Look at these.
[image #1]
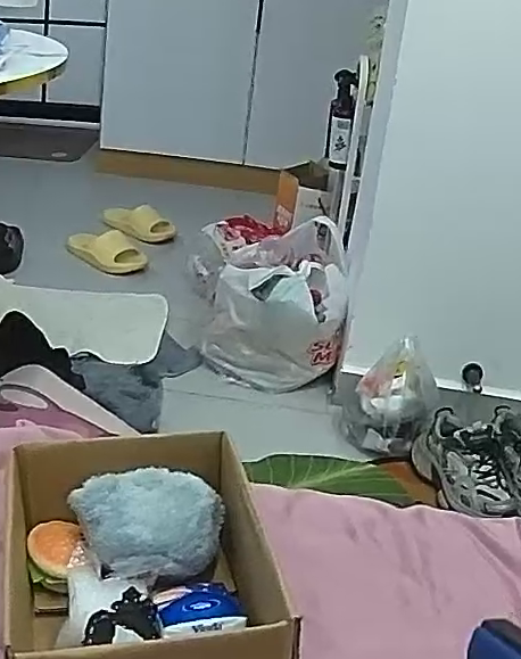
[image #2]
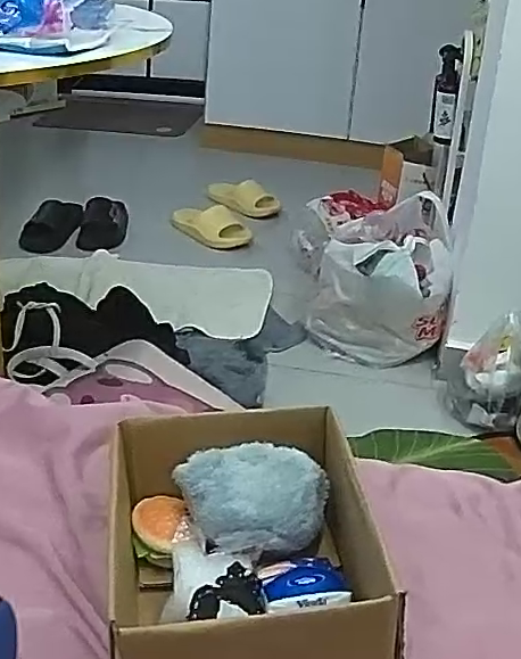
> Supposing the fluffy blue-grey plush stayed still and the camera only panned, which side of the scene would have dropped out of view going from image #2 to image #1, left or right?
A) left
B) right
A
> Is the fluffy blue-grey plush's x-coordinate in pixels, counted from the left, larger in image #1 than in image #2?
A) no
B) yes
A
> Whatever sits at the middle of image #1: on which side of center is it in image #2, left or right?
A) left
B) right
B
